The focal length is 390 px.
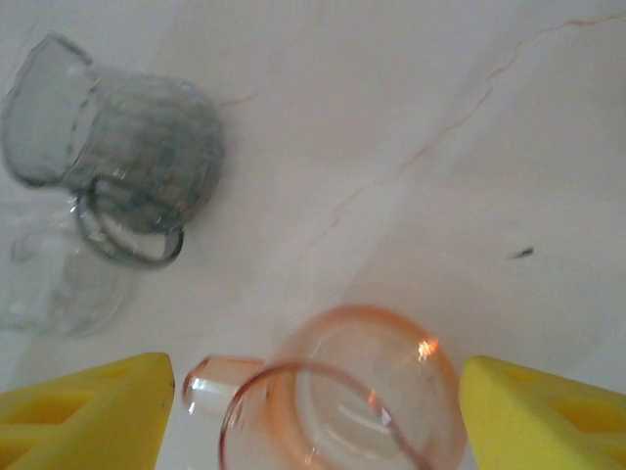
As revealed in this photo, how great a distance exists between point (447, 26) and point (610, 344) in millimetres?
184

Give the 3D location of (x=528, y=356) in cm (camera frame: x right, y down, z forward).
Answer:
(10.7, 6.0, 18.7)

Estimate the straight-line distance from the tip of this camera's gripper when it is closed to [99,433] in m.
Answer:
0.048

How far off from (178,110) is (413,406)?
0.722 ft

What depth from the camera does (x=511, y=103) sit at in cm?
20.2

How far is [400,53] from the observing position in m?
0.227

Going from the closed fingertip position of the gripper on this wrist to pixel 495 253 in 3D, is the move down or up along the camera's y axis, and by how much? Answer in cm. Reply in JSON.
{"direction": "up", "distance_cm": 2.4}

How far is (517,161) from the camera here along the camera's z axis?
19.8 cm

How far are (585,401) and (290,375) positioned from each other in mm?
181

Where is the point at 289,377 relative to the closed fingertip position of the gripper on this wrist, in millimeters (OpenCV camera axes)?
(-15, 52, 137)

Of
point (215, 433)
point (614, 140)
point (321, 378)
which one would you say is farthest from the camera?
point (215, 433)

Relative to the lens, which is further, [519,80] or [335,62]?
[335,62]

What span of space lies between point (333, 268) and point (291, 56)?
14.3cm

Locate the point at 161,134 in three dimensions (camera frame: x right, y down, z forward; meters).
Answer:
(-0.089, -0.060, 0.229)

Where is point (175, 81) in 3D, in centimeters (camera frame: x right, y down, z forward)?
(-10.1, -11.4, 28.4)

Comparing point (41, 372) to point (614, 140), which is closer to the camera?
point (614, 140)

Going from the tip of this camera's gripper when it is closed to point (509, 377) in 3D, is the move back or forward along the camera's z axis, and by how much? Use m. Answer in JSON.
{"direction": "back", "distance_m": 0.017}

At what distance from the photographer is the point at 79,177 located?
19.6cm

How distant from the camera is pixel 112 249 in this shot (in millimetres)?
198

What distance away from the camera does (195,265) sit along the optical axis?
0.268 m

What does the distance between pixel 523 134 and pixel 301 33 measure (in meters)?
0.153

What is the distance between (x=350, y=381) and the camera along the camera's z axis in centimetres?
20.9

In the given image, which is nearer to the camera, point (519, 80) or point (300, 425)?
point (519, 80)

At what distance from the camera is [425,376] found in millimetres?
200

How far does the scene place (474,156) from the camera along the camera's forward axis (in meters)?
0.206

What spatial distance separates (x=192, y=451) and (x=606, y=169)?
29.2 cm

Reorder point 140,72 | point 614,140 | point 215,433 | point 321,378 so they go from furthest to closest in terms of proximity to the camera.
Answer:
1. point 140,72
2. point 215,433
3. point 321,378
4. point 614,140
